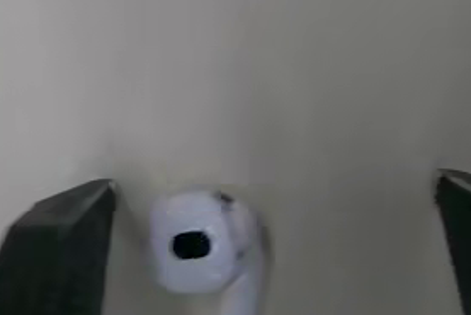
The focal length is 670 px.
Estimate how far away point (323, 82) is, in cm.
10.3
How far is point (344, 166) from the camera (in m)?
0.11
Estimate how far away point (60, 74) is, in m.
0.10
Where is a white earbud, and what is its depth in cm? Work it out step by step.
Location: (204, 232)
Edge pixels: (158, 281), (264, 281)
Size in pixels = 264 - 158 = 106 px
Physical size ~ 1.7 cm
Distance from the camera = focal length * physical size / size in pixels = 670 * 1.7 / 106 = 10.7 cm
